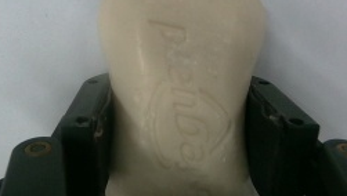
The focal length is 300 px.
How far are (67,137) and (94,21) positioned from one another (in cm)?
5.8

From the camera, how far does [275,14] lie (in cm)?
11.7

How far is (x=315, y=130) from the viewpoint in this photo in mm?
70

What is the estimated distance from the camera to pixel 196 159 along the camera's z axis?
0.225 ft

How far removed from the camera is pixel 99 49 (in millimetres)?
109

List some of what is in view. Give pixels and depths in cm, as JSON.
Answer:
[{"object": "cream soap bar", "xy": [183, 91], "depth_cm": 6.8}]

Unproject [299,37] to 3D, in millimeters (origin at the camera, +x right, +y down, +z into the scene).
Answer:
(47, -23, 118)

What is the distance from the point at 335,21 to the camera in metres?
0.12

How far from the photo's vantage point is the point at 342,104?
4.72 inches

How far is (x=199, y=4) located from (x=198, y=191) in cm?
4.3

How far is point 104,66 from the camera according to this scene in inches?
4.31

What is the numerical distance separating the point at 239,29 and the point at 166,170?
3.6 centimetres

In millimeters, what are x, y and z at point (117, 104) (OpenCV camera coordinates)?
(-14, 2, 75)

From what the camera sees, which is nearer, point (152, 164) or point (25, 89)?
point (152, 164)

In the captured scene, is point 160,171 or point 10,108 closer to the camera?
point 160,171

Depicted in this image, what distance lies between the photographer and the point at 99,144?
68mm

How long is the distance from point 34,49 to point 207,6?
70 mm
